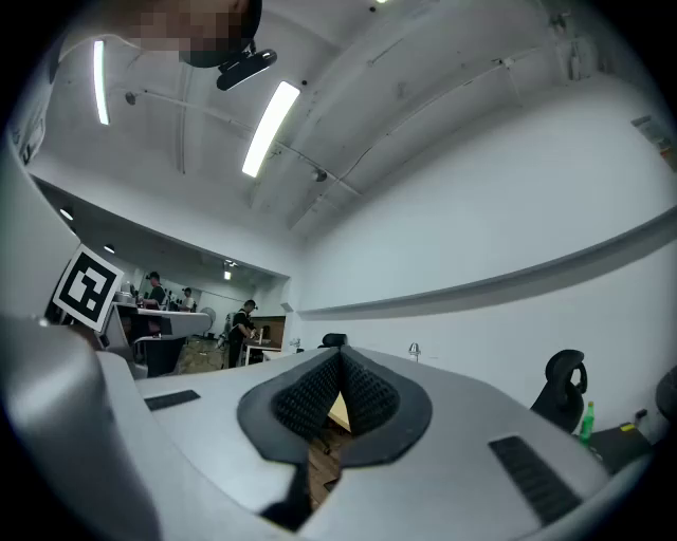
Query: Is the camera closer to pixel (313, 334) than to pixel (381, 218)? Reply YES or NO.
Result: NO
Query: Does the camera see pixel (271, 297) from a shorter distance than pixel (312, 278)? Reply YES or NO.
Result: NO
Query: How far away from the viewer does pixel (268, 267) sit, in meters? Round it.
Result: approx. 2.9 m
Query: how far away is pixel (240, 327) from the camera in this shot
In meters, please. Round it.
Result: approx. 2.7 m
